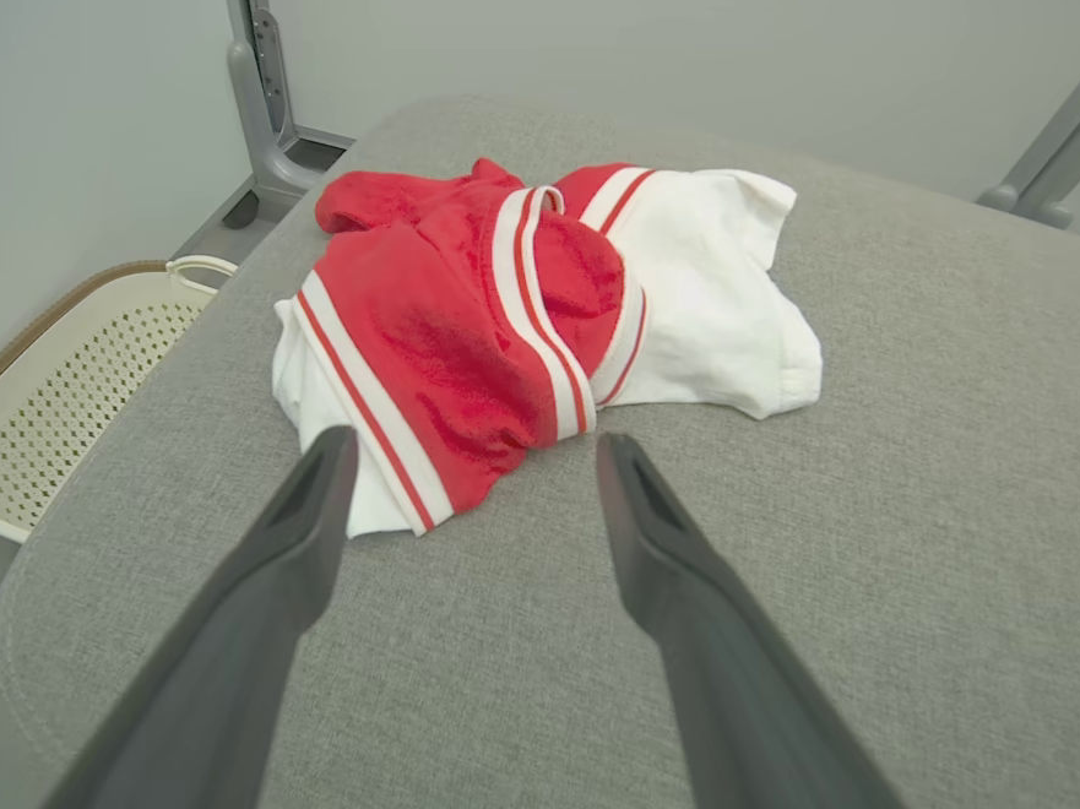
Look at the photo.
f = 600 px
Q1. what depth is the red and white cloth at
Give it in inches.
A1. 8.5 inches

